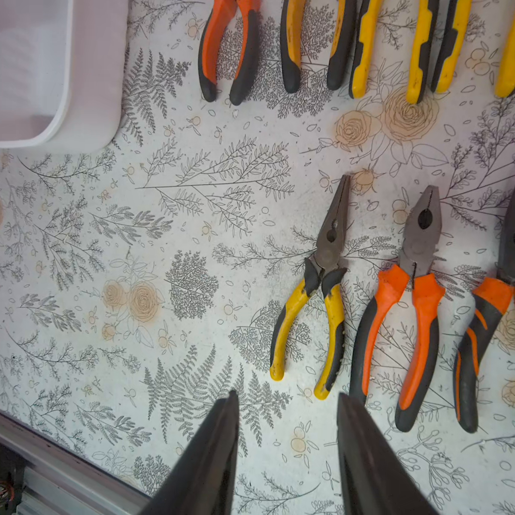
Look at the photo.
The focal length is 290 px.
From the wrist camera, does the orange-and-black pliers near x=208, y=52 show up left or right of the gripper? left
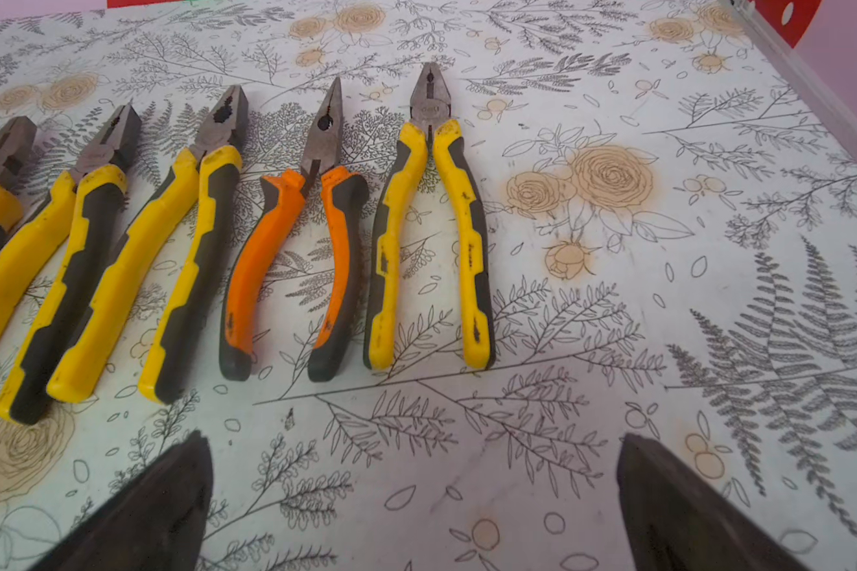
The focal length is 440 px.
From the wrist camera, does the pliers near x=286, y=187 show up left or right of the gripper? left
